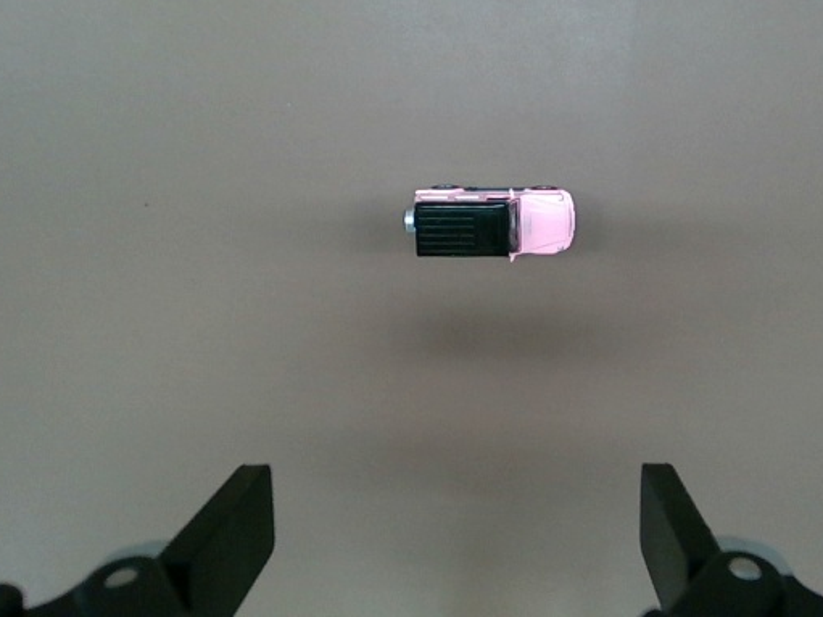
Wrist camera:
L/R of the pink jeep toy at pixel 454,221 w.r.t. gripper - Left
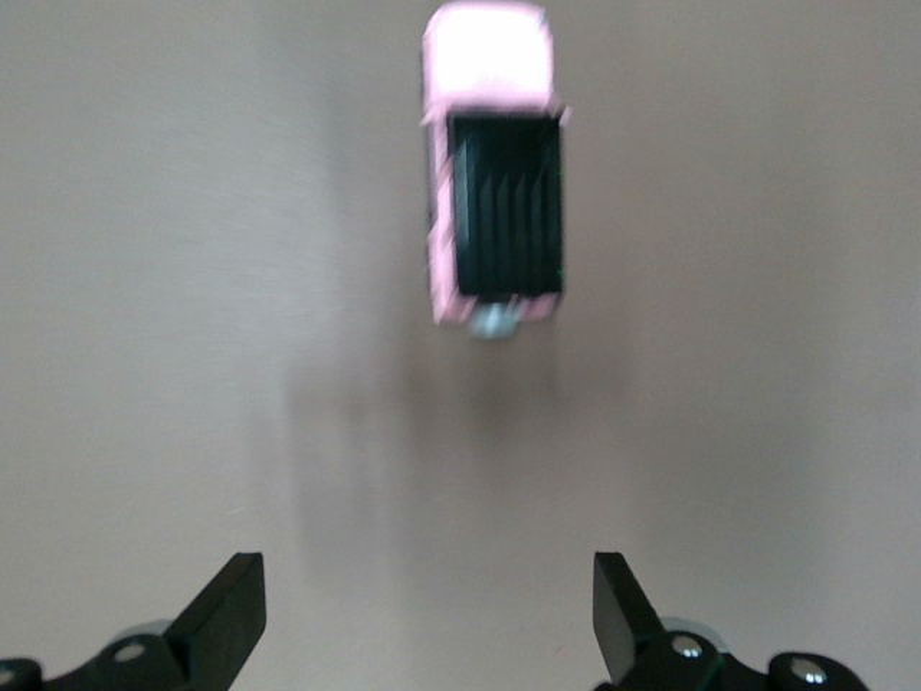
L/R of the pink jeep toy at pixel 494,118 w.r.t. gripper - Right
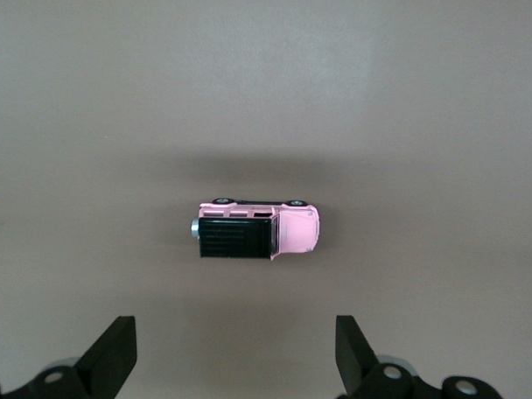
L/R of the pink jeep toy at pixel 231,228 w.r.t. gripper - Left
